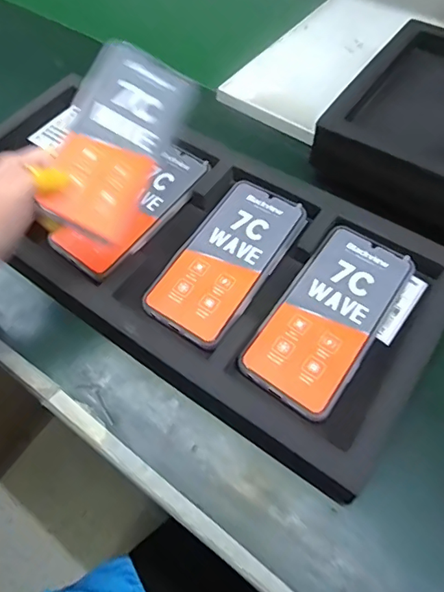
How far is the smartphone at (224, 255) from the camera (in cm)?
45.3
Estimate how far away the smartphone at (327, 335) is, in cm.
41.0
